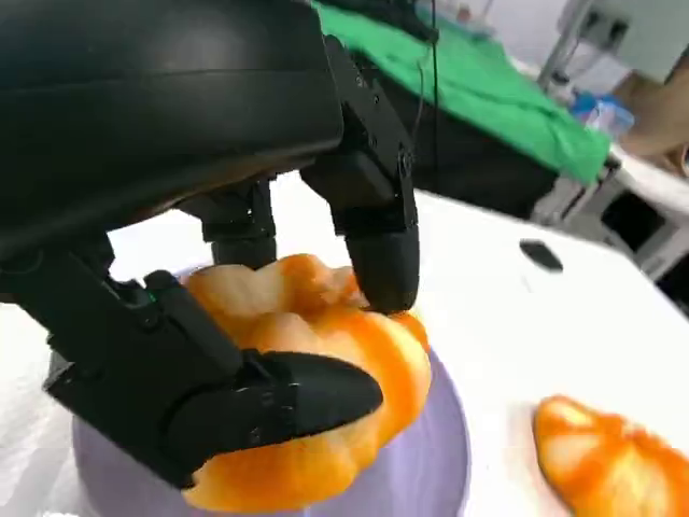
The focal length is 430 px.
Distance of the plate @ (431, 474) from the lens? 228 millimeters.
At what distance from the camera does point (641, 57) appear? 967 millimeters.
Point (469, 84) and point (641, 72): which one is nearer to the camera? Point (469, 84).
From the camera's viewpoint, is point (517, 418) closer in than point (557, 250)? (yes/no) Yes.
